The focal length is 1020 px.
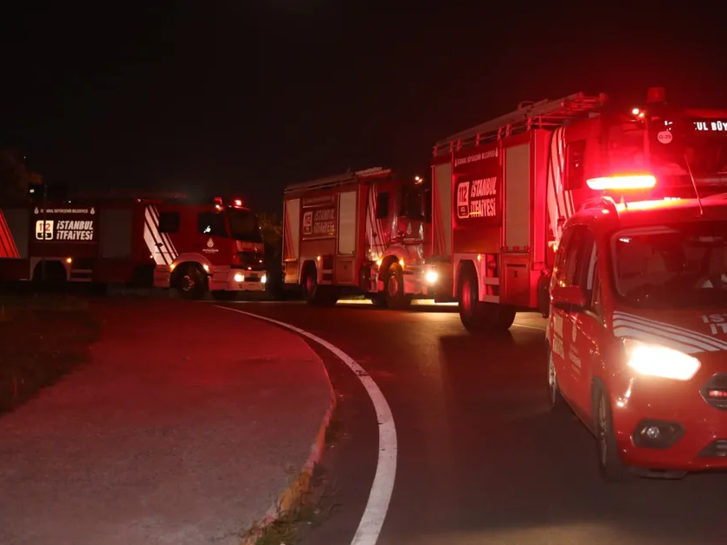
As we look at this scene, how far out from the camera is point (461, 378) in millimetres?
12369

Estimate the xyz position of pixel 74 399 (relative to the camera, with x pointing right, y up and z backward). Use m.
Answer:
(-2.79, -1.23, -10.09)

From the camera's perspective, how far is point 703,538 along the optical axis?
215 inches

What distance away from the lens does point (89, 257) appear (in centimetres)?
3275

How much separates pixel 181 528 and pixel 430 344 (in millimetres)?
10982

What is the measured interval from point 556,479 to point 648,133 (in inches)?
234

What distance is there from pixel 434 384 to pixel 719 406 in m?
6.25

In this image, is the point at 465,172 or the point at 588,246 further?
the point at 465,172

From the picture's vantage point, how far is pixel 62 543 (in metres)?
5.29

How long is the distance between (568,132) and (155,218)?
19454 millimetres

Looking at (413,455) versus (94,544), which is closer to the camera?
(94,544)

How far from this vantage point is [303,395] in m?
10.4

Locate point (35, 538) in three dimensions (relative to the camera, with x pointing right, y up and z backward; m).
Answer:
(-1.69, -1.38, -5.39)

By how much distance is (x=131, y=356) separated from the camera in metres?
13.9

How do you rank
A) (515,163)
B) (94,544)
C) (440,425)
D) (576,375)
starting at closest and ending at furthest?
(94,544) < (576,375) < (440,425) < (515,163)

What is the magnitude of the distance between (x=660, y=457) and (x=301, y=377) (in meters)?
6.45

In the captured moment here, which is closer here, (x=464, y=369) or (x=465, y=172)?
(x=464, y=369)

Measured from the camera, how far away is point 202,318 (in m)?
21.5

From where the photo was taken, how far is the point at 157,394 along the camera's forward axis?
1050 cm

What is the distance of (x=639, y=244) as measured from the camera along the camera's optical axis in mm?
7763

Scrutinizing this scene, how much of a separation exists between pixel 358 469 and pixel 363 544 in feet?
6.53

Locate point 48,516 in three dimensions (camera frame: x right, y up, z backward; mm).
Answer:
(-1754, -1360, -5819)

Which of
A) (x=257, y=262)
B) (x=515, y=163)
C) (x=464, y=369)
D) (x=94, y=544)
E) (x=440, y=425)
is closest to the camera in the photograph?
(x=94, y=544)
